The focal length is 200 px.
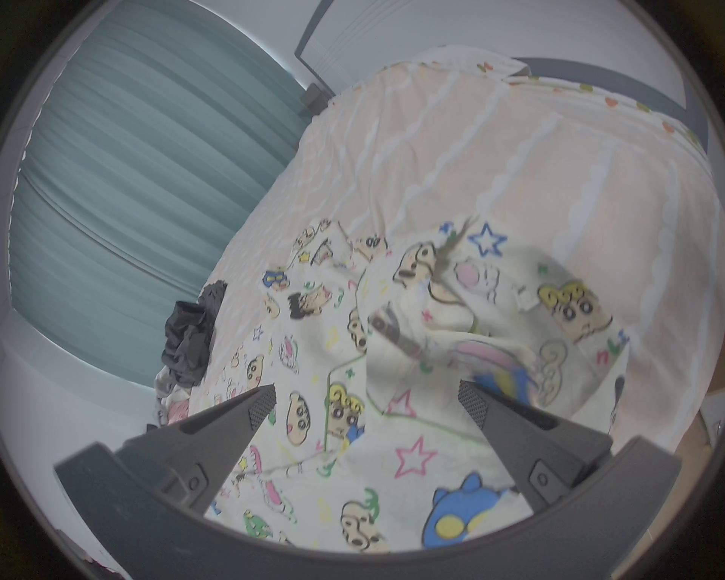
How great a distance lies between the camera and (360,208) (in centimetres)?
26.4

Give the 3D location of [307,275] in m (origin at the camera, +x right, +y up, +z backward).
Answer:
(-0.075, 0.020, -0.261)

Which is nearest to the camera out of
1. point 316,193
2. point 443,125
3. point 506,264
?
point 506,264

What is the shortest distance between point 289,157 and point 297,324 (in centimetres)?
146.9

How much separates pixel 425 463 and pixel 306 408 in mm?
117

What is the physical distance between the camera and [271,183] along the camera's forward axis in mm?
1226

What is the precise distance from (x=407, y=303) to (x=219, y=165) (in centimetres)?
153.6

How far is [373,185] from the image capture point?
8.94 inches

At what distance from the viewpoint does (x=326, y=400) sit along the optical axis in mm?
154

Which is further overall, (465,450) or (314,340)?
(314,340)

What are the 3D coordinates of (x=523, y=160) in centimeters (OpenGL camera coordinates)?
(15.6, 12.5, -13.3)

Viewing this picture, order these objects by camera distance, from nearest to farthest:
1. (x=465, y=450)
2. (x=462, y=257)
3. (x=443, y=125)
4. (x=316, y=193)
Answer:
(x=465, y=450), (x=462, y=257), (x=443, y=125), (x=316, y=193)

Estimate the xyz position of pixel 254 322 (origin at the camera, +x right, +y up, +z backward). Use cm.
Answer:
(-20.2, -6.0, -33.9)

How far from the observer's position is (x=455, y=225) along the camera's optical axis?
125 millimetres

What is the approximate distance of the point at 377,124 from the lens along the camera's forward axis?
0.24 meters

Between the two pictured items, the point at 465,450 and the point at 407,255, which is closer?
the point at 465,450

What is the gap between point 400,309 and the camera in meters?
0.14

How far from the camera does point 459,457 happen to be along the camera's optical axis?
0.09 m

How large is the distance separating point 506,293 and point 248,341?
35.1 cm

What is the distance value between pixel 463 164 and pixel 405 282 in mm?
156

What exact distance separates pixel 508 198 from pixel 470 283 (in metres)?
0.09

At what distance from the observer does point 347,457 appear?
0.379 feet

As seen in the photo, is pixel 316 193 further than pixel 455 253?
Yes
